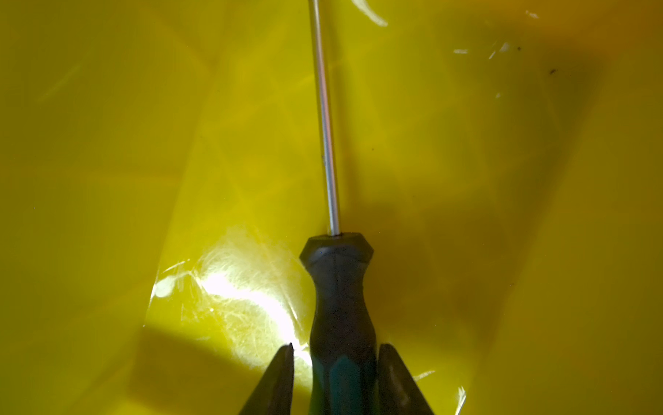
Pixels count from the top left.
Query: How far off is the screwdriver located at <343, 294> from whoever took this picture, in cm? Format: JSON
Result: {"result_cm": 8.7}
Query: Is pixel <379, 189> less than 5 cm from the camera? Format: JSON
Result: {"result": false}
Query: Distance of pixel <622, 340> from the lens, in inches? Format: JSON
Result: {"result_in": 2.7}
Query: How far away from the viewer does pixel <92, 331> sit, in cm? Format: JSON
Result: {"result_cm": 8.9}
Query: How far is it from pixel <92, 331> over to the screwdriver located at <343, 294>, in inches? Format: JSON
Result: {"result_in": 3.6}
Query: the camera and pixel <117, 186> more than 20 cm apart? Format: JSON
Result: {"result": false}
